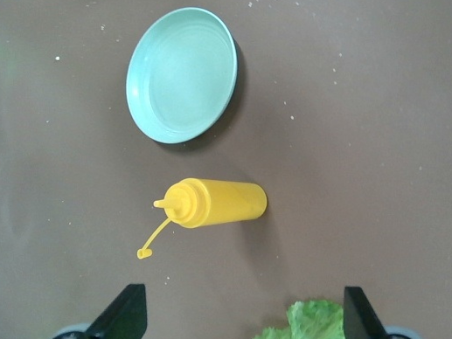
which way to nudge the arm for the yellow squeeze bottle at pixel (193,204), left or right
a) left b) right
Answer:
a)
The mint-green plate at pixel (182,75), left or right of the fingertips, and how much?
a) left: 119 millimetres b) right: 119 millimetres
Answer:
a)
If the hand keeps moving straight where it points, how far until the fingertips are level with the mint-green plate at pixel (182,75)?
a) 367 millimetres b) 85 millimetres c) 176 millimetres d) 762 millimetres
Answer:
a)
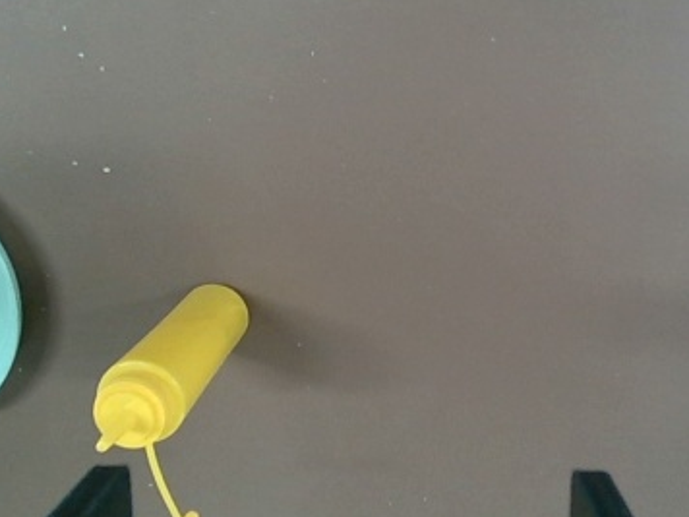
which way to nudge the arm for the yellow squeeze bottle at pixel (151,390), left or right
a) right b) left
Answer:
b)
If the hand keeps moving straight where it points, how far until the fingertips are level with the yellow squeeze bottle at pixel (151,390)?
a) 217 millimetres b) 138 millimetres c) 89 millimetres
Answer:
a)
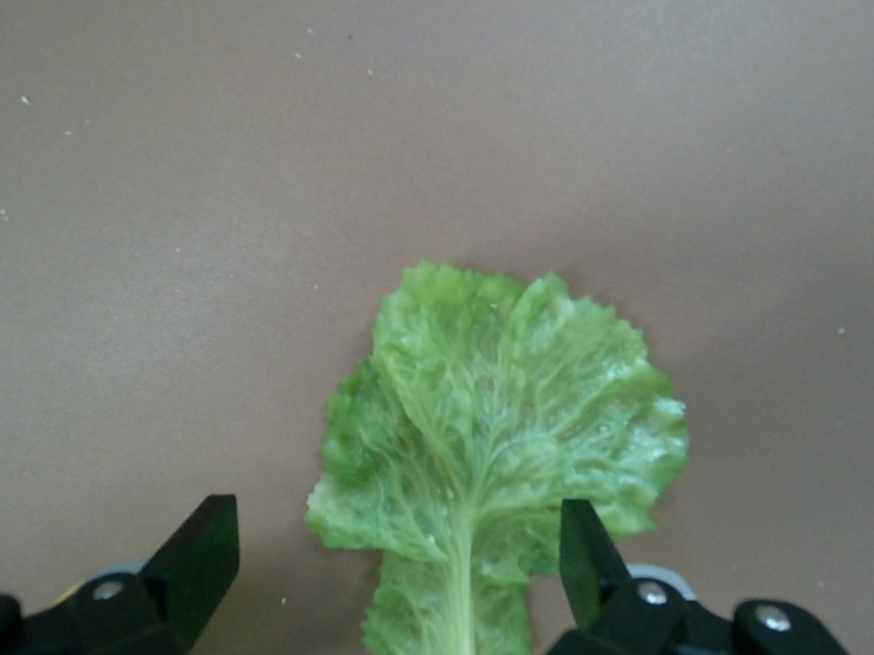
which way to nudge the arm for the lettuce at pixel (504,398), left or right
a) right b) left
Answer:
a)
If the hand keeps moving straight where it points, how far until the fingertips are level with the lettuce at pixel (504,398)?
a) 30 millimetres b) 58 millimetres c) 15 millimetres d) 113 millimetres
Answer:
c)
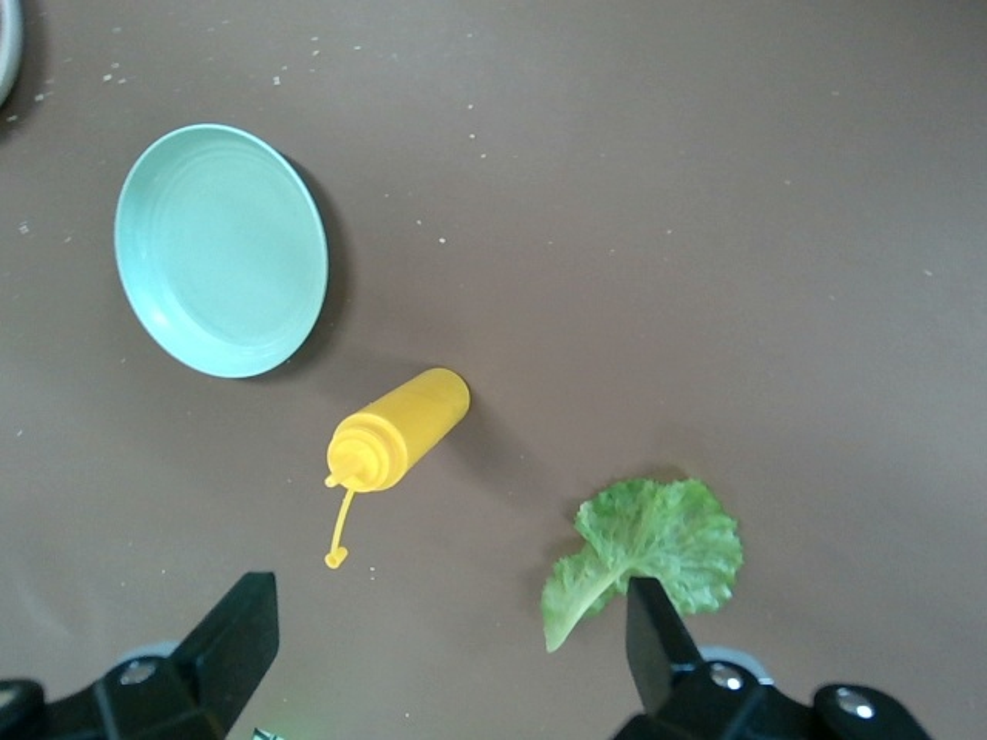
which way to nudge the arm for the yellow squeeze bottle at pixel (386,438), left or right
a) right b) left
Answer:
b)
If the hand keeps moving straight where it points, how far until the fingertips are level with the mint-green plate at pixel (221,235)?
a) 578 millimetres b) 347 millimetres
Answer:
b)
